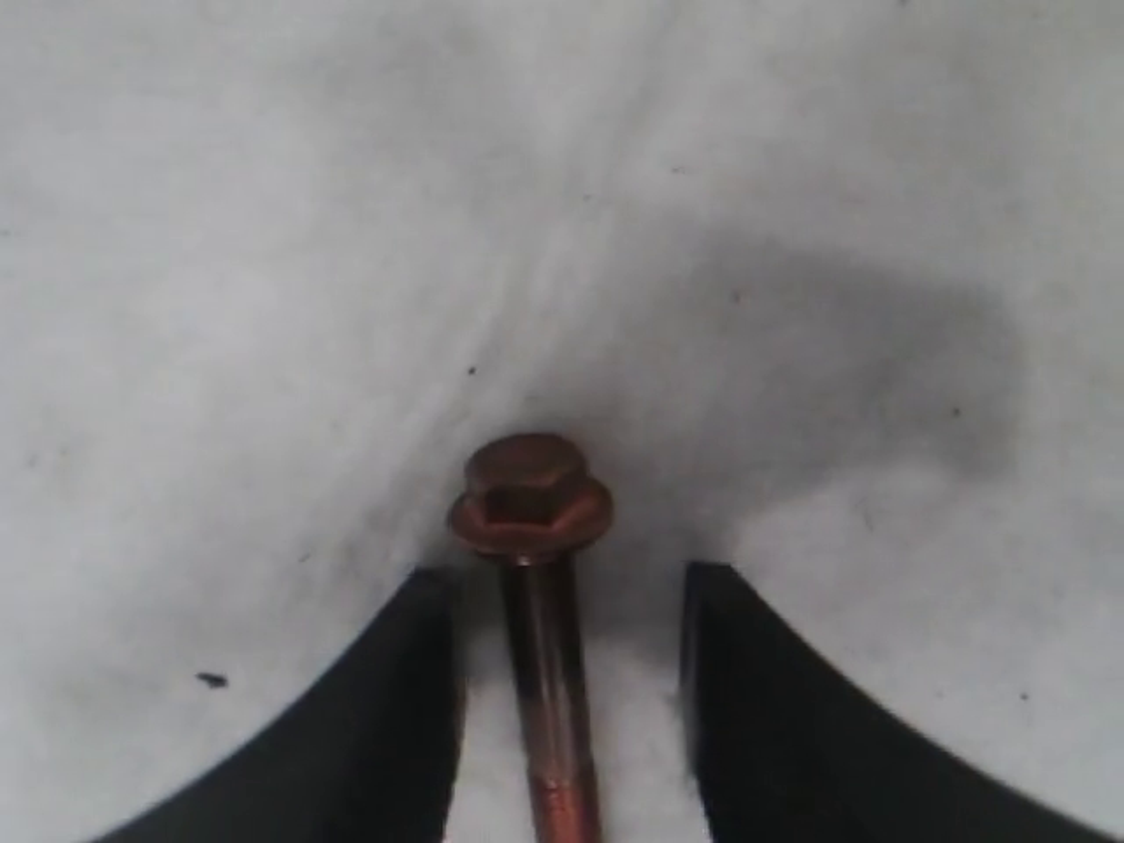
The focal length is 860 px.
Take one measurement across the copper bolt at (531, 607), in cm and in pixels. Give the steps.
True span ~ 5.3 cm
Opposite edges: (531, 434), (531, 799)
Apparent span = 799 - 434 = 365 px
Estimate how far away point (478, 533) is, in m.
0.106
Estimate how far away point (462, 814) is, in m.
0.133
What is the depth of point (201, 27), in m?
0.099
